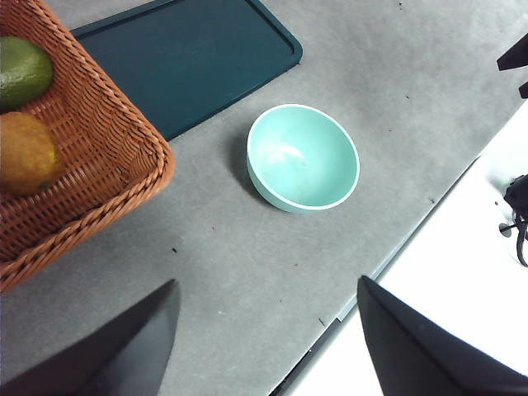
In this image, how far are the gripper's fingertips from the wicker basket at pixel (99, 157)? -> 29.6 cm.
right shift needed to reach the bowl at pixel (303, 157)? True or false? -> True.
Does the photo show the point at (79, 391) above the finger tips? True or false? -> False.
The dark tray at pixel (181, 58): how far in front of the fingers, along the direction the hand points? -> 36.7 cm.
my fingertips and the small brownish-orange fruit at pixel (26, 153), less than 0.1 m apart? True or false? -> False.
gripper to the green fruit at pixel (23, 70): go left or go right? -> Left.
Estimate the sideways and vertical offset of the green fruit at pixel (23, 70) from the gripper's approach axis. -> 21.2 cm left, 6.1 cm up.
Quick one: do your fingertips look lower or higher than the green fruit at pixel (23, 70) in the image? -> Lower.
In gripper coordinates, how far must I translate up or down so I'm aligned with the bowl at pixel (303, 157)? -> 3.6 cm down.
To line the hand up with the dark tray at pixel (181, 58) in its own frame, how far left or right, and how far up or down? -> 10.5 cm left, 7.1 cm up.
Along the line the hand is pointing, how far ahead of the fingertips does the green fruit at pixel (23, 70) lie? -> 23.4 cm.
